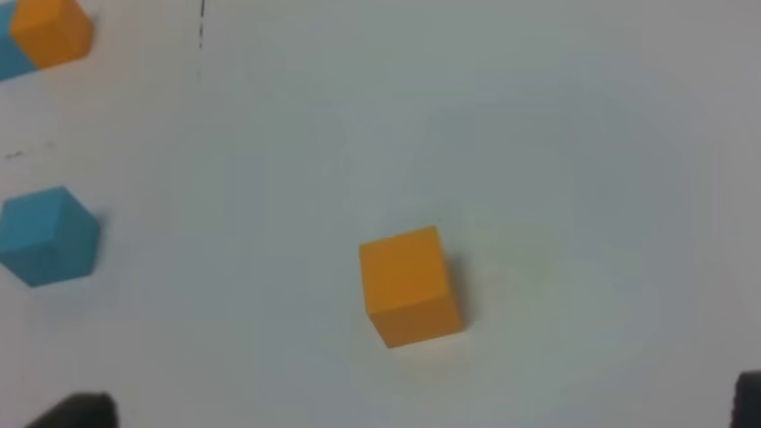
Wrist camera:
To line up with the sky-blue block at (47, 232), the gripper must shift left.
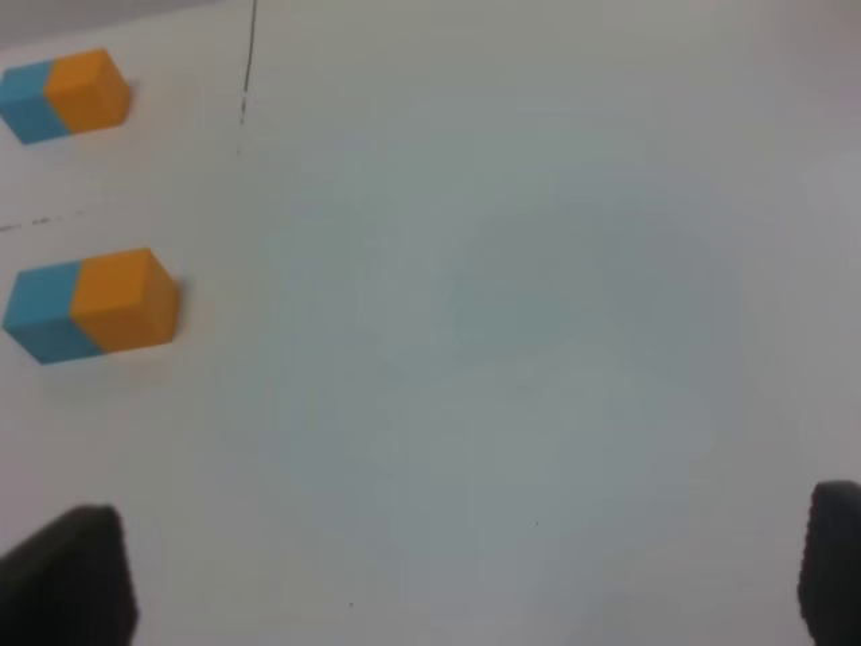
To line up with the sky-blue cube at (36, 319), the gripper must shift left.
